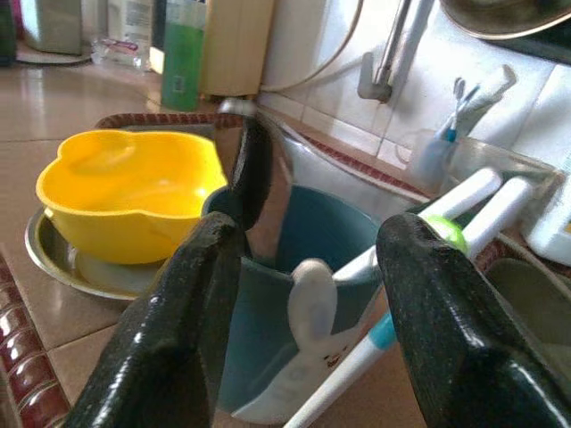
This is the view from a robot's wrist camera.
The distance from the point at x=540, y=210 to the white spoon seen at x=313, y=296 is 426mm.
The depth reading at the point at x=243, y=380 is 146mm.
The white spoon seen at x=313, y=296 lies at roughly 119mm from the camera.
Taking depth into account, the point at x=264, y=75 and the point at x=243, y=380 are 740mm apart.
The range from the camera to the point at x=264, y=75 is 791mm.
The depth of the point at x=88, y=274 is 214mm.
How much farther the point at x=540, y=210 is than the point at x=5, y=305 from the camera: 227mm.
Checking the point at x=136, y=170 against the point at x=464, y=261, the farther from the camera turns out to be the point at x=136, y=170.
